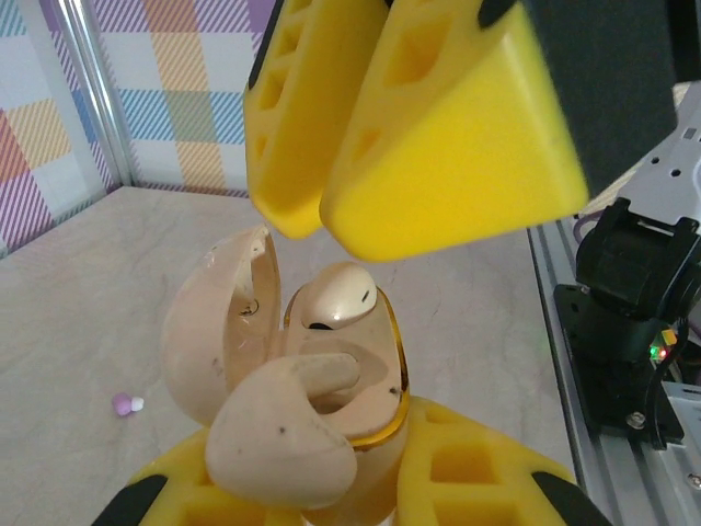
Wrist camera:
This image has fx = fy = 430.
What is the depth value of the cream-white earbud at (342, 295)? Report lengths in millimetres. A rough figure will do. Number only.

85

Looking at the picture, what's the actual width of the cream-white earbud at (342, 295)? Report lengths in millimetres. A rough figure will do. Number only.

14

